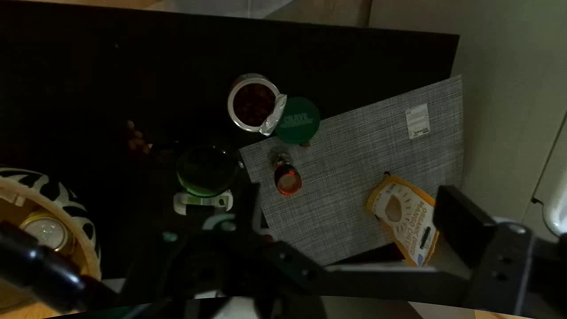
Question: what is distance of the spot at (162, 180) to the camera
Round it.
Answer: 23 inches

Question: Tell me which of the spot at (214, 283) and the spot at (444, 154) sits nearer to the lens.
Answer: the spot at (214, 283)

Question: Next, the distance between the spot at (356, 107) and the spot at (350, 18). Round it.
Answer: 6 inches

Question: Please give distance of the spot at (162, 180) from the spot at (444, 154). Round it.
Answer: 22 inches

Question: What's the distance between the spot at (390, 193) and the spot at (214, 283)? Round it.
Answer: 22 inches

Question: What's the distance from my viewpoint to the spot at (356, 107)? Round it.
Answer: 24 inches

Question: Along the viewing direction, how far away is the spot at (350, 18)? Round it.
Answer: 22 inches

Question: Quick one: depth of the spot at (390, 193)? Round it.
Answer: 25 inches

